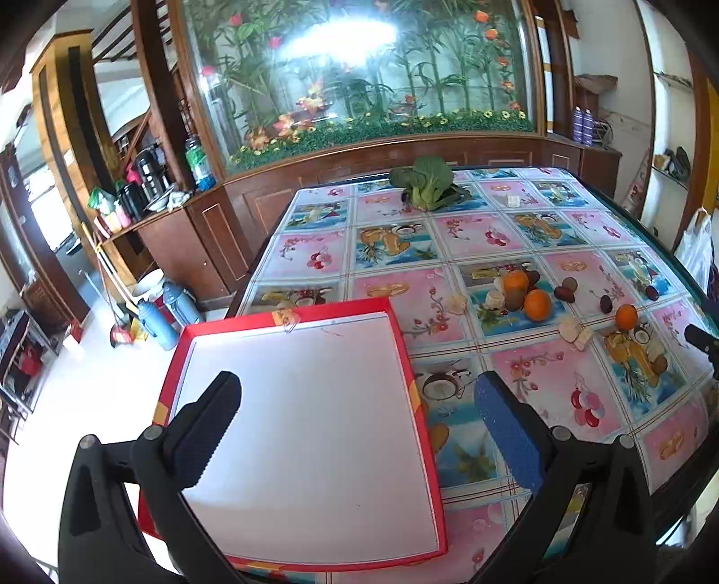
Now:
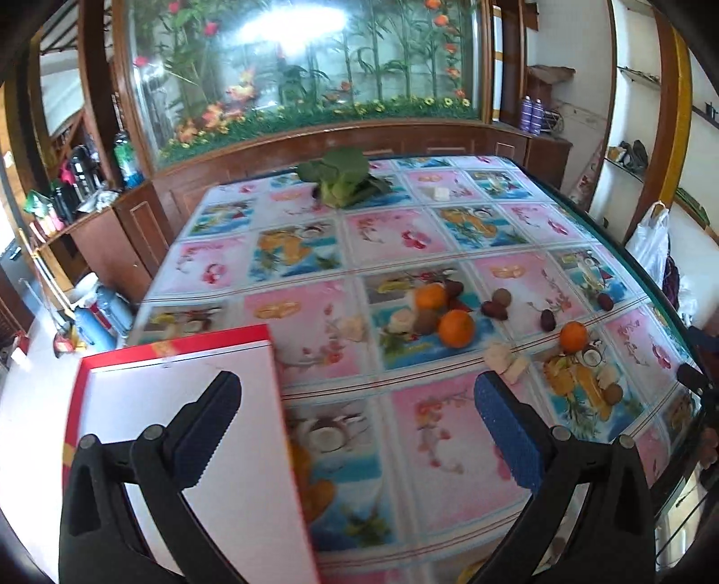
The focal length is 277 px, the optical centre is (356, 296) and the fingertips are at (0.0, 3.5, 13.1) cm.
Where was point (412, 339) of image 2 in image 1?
[502, 314]
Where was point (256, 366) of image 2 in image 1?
[378, 332]
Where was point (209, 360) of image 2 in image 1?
[331, 329]
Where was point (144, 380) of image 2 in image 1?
[262, 346]
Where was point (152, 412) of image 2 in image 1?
[271, 373]
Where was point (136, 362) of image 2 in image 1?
[251, 330]
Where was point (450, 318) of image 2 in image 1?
[532, 298]
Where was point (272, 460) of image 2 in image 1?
[395, 407]
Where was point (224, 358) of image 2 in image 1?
[345, 326]
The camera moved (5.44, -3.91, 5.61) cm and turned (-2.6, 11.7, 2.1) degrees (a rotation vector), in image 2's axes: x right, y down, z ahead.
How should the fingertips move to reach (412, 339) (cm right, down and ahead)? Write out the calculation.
Match in image 1: (502, 314)
Lens distortion: noticeable, but triangulation still works here
With the camera's turn undone = (502, 314) rotated by (2.6, -11.7, -2.1) degrees = (436, 296)
Shift in y = 296 - 339 = -43 px
Pixels from centre = 296 - 296 = 0 px
Depth = (focal length · move down - pixels from centre · move ahead) / shift = (277 · (-3.91) - 0 · 5.61) / (-43) = (-1083.07 - 0) / (-43) = -1083.07 / (-43) = 25.2 cm
Right of the camera ≈ 5.2 cm
Down from the camera ≈ 4.1 cm
From the fingertips = (right, down, depth) - fingertips = (5.2, 4.1, 25.2) - (0.0, 3.5, 13.1) = (5.2, 0.6, 12.1) cm
If I closed now, would that point be between the fingertips? no
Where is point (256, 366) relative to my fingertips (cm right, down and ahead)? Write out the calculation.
Match in image 1: (378, 332)
Lens distortion: too large to triangulate
Depth by eye ≈ 23.3 cm
Right of the camera ≈ -9.0 cm
Down from the camera ≈ 6.3 cm
From the fingertips = (right, down, depth) - fingertips = (-9.0, 6.3, 23.3) - (0.0, 3.5, 13.1) = (-9.0, 2.8, 10.2) cm
If I closed now, would that point be between the fingertips? no
